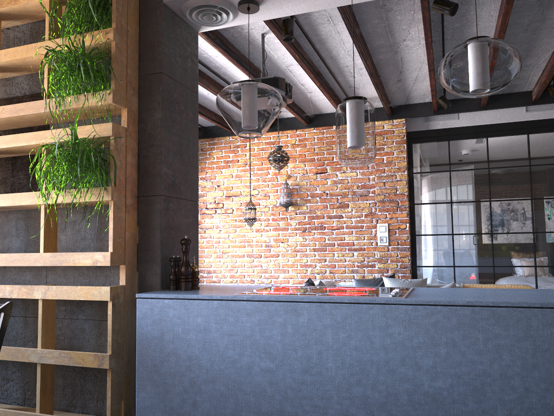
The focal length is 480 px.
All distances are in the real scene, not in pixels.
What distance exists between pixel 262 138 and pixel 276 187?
2.26ft

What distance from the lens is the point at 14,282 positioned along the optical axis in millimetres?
2861

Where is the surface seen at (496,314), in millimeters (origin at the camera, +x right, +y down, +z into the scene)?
(818, 385, 1789)

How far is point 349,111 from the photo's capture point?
234 cm

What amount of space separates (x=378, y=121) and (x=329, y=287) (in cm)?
377

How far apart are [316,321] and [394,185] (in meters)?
3.95

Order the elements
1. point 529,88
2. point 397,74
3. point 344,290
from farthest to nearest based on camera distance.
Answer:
1. point 529,88
2. point 397,74
3. point 344,290

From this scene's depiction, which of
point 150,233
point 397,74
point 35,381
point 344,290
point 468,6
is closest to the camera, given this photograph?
point 344,290

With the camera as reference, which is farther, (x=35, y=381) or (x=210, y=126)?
(x=210, y=126)

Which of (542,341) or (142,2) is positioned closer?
(542,341)

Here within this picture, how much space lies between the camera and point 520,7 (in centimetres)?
340

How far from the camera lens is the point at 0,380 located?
2.84m

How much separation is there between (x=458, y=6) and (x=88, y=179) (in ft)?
8.12

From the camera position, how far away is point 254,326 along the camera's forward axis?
2108mm

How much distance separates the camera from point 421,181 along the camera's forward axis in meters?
5.79

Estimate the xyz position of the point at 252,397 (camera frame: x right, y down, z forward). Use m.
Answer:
(-0.10, 0.81, 2.09)

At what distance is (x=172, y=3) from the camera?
2.66 metres

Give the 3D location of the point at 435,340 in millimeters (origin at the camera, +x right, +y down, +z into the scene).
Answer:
(614, 499, 1854)

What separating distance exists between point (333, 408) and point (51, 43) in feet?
7.71

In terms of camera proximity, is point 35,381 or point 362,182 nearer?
point 35,381

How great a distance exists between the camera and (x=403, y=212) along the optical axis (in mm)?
5644

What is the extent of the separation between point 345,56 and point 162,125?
7.29ft

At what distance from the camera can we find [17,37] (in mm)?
2990
